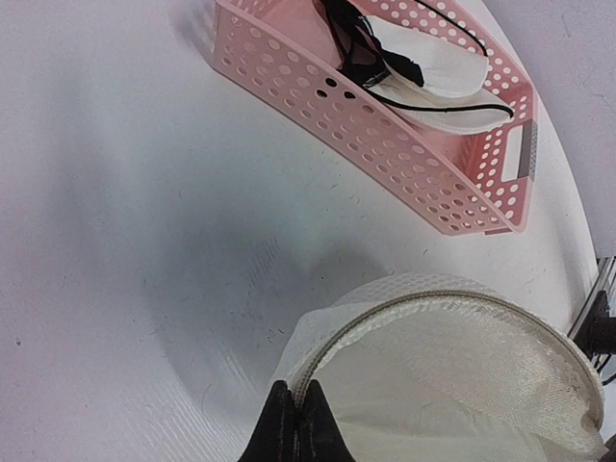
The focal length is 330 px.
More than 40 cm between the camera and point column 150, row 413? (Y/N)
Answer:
N
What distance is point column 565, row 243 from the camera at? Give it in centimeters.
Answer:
About 39.8 cm.
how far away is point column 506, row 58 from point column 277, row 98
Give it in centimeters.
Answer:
26.3 cm
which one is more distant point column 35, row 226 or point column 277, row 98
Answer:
That's point column 277, row 98.
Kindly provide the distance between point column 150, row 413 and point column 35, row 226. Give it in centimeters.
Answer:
Just about 15.3 cm.
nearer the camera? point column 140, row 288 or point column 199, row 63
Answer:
I'd say point column 140, row 288.
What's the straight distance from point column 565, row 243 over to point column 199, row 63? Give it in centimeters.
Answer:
It's about 54.7 cm.
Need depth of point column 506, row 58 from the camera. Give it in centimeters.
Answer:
I'd say 28.0 cm.
